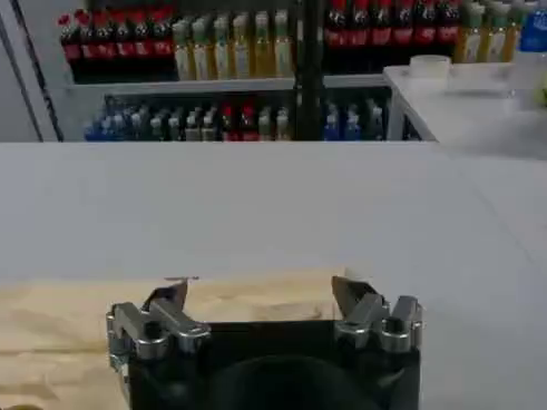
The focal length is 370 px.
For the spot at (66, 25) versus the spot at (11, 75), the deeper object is the spot at (11, 75).
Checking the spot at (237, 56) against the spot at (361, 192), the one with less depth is the spot at (361, 192).
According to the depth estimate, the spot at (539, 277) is 356 millimeters from the camera.
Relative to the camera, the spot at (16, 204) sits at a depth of 497 millimeters.
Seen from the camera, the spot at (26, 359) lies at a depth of 283 millimeters.
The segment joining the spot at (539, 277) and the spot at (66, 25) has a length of 1558 millimeters.
